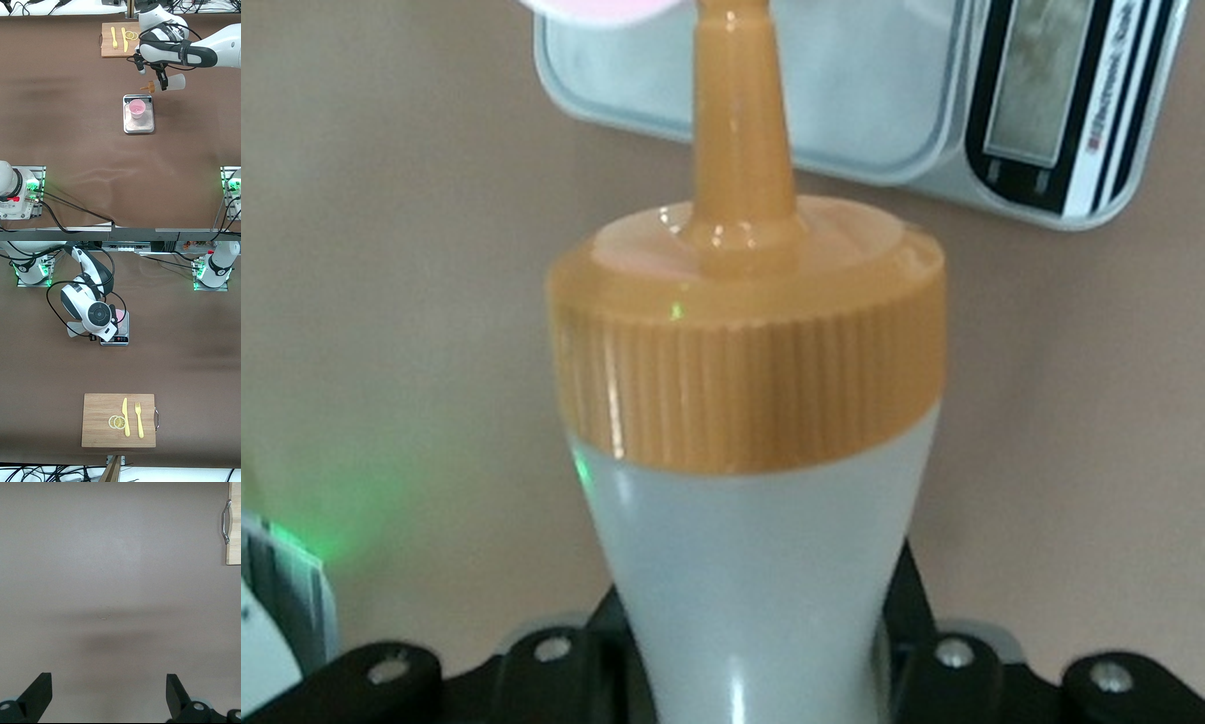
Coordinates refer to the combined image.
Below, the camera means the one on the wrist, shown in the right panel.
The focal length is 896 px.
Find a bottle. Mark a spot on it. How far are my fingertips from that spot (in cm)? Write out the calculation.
Where the fingertips would meet: pixel (783, 580), depth ≈ 16.4 cm
Bottle: pixel (756, 460), depth ≈ 9.7 cm
Ahead = object depth - fingertip depth = 9.7 - 16.4 = -6.7 cm
Right of the fingertips ≈ 0.2 cm
Down from the fingertips ≈ -3.7 cm
Total distance = √(ahead² + right² + down²) = √((-6.7)² + 0.2² + (-3.7)²) = 7.7 cm
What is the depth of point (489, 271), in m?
0.387
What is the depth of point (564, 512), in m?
0.411
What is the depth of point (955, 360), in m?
0.309
